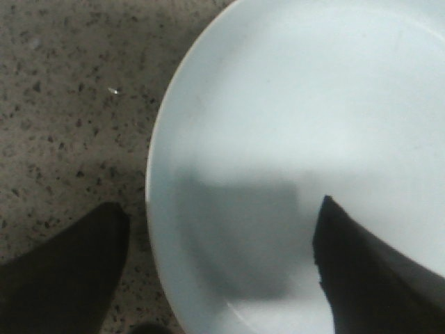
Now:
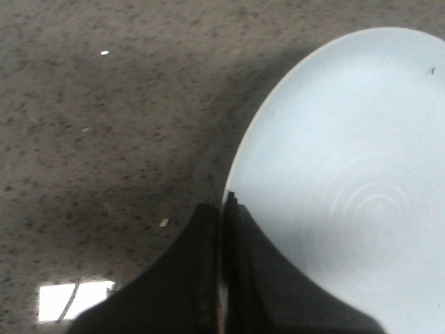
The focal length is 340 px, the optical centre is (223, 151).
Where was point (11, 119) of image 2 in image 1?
[85, 85]
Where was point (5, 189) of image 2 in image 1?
[76, 173]
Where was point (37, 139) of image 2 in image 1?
[117, 113]
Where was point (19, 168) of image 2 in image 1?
[94, 147]
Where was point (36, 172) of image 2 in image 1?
[114, 155]
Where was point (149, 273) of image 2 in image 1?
on the gripper
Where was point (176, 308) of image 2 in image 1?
on the gripper
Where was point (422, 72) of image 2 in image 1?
out of view
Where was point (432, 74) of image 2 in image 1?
out of view
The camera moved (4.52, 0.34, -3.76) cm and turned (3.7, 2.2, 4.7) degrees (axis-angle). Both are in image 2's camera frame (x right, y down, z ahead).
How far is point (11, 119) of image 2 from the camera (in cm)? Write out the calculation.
Match in image 1: (85, 85)
Lens distortion: small
Without the rotation = (85, 85) rotated by (-3.7, -2.2, -4.7) degrees = (67, 119)
Shift in x = 67 − 11 = 56 px
Pixels from centre = 67 − 223 = -156 px
Depth = (focal length × move right − pixels from centre × move ahead) / shift = (340 × 4.52 − (-156) × (-3.76)) / 56 = (1536.8 − 586.56) / 56 = 950.24 / 56 = 17.0 cm
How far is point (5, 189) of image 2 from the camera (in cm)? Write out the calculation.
Match in image 1: (76, 173)
Lens distortion: small
Without the rotation = (76, 173) rotated by (-3.7, -2.2, -4.7) degrees = (62, 209)
Shift in x = 62 − 5 = 57 px
Pixels from centre = 62 − 223 = -161 px
Depth = (focal length × move right − pixels from centre × move ahead) / shift = (340 × 4.52 − (-161) × (-3.76)) / 57 = (1536.8 − 605.36) / 57 = 931.44 / 57 = 16.3 cm
